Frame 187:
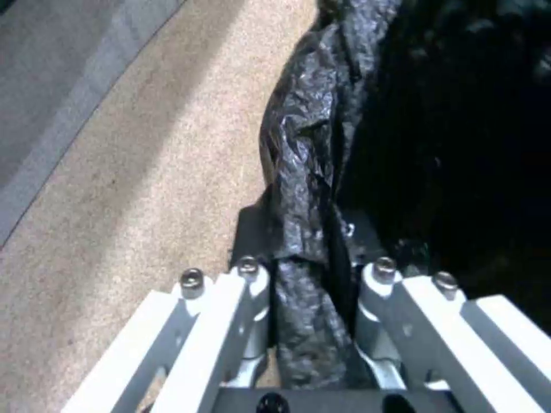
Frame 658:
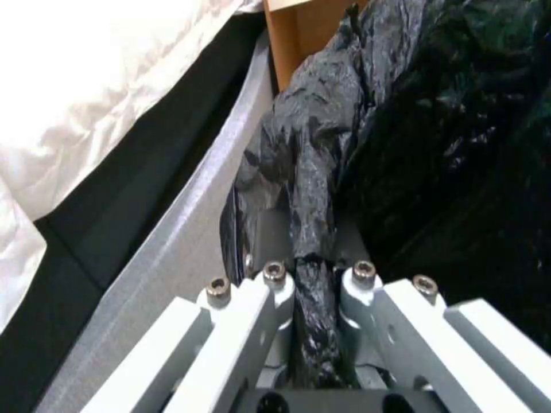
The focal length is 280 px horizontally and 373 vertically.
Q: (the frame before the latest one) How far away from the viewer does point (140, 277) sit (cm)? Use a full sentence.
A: From the lens, point (140, 277) is about 33.3 cm away.
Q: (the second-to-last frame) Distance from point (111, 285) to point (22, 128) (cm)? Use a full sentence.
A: The distance of point (22, 128) from point (111, 285) is about 18.5 cm.
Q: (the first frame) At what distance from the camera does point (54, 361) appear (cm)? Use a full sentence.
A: Point (54, 361) appears at a camera distance of 30.6 cm.
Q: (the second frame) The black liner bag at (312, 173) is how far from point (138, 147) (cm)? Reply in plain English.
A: Straight-line distance, point (138, 147) to the black liner bag at (312, 173): 41.0 cm.
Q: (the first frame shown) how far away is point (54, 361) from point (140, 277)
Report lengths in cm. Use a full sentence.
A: The distance from point (140, 277) to point (54, 361) is 10.9 cm.
